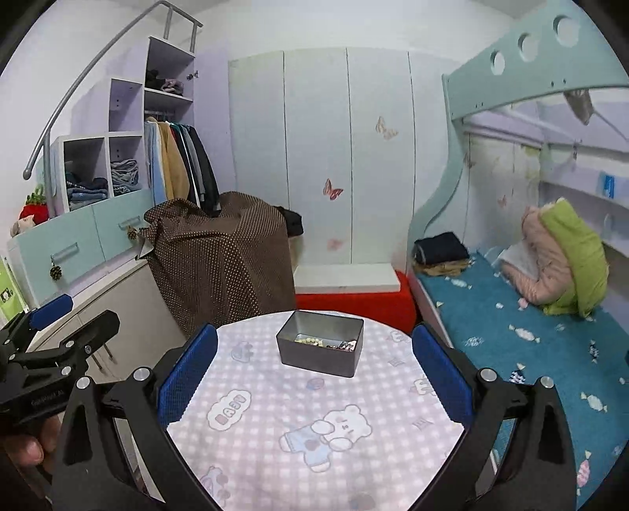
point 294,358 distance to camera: 41.8 cm.
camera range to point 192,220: 108.0 cm.
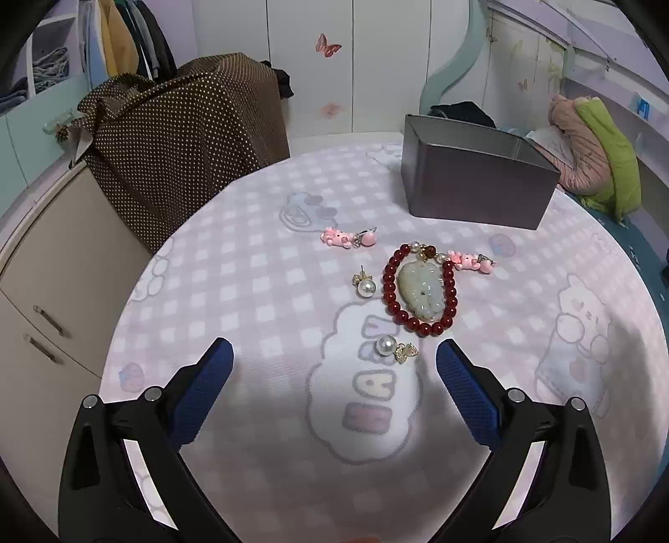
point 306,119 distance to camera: 115.7 cm.
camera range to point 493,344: 13.1 cm.
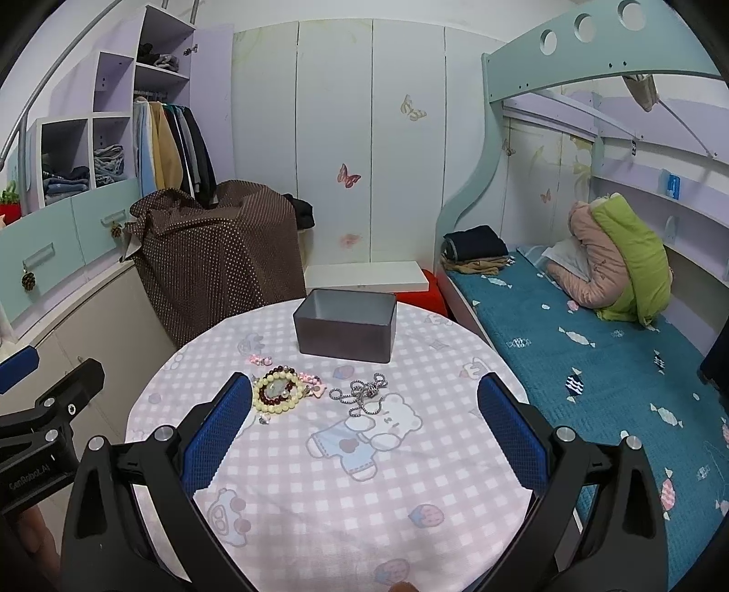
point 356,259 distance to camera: 161.9 cm.
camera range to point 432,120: 125.6 cm.
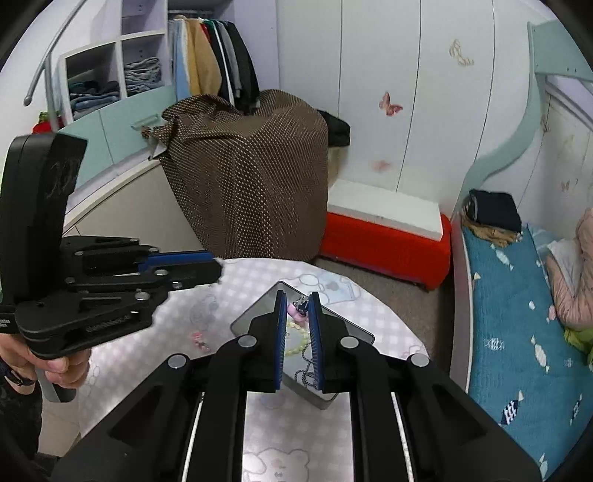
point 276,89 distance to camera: 100.0 cm.
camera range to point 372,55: 81.0 cm.
